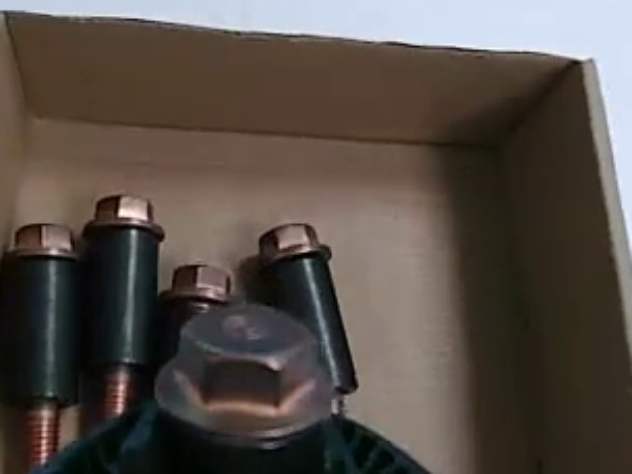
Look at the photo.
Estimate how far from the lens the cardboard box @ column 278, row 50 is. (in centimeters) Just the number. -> 22.7
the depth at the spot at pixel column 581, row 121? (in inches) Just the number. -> 9.1
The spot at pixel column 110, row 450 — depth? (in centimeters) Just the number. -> 11.8
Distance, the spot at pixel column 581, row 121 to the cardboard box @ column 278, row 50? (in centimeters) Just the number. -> 7.5
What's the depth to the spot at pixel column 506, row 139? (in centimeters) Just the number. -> 26.9
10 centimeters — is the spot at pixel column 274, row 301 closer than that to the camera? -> nope
